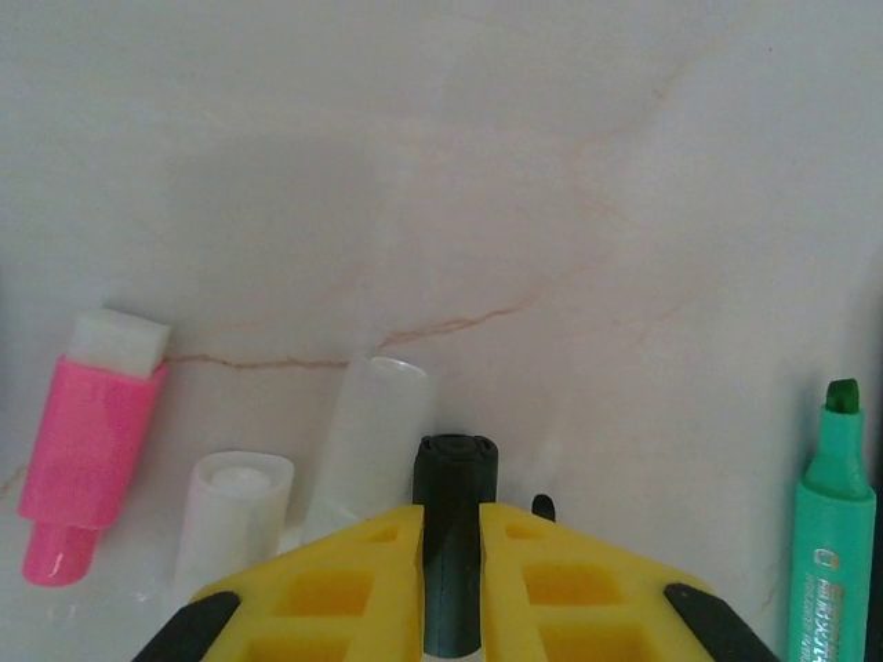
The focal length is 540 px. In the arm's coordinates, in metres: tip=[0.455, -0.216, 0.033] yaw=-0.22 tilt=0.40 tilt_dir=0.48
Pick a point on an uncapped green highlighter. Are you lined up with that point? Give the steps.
Uncapped green highlighter: pixel (835, 537)
Going straight down, the gripper lands at: (451, 532)
Error right in the picture ≈ 0.093 m
Error up in the picture ≈ -0.020 m
Picture right, in the arm's axes = (cos(yaw), sin(yaw)) = (cos(-0.22), sin(-0.22)) = (0.976, -0.218)
Picture up, in the arm's axes = (-sin(yaw), cos(yaw)) = (0.218, 0.976)
Move = error right × picture right + error up × picture up = 0.093 × (0.976, -0.218) + (-0.020) × (0.218, 0.976) = (0.086, -0.040) m
Target = tip + move = (0.455, -0.216) + (0.086, -0.040) = (0.541, -0.256) m
Distance to move = √(0.086² + (-0.040)²) = 0.095 m
Lined up (within 0.02 m)? 0.095 ≥ 0.02, so no
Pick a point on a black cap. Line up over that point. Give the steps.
Black cap: pixel (455, 476)
Going straight down, the gripper lands at: (451, 532)
Error right in the picture ≈ 0.000 m
Error up in the picture ≈ 0.011 m
Picture right, in the arm's axes = (cos(yaw), sin(yaw)) = (cos(-0.22), sin(-0.22)) = (0.976, -0.218)
Picture up, in the arm's axes = (-sin(yaw), cos(yaw)) = (0.218, 0.976)
Move = error right × picture right + error up × picture up = 0.000 × (0.976, -0.218) + 0.011 × (0.218, 0.976) = (0.002, 0.011) m
Target = tip + move = (0.455, -0.216) + (0.002, 0.011) = (0.457, -0.205) m
Distance to move = √(0.002² + 0.011²) = 0.011 m
Lined up before the move (within 0.02 m)? 0.011 < 0.02, so yes
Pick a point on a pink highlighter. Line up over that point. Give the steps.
Pink highlighter: pixel (87, 450)
Going straight down, the gripper lands at: (451, 532)
Error right in the picture ≈ -0.054 m
Error up in the picture ≈ 0.022 m
Picture right, in the arm's axes = (cos(yaw), sin(yaw)) = (cos(-0.22), sin(-0.22)) = (0.976, -0.218)
Picture up, in the arm's axes = (-sin(yaw), cos(yaw)) = (0.218, 0.976)
Move = error right × picture right + error up × picture up = -0.054 × (0.976, -0.218) + 0.022 × (0.218, 0.976) = (-0.048, 0.033) m
Target = tip + move = (0.455, -0.216) + (-0.048, 0.033) = (0.407, -0.183) m
Distance to move = √((-0.048)² + 0.033²) = 0.058 m
Lined up before the move (within 0.02 m)? 0.058 ≥ 0.02, so no
